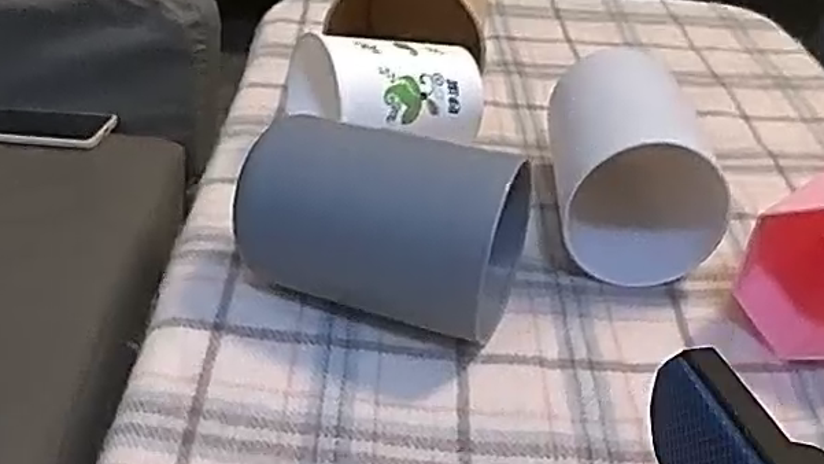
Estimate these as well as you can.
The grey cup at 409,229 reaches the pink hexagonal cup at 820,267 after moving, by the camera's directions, 6.2 in right, 0.7 in down and 0.6 in back.
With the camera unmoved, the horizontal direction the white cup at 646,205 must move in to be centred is left.
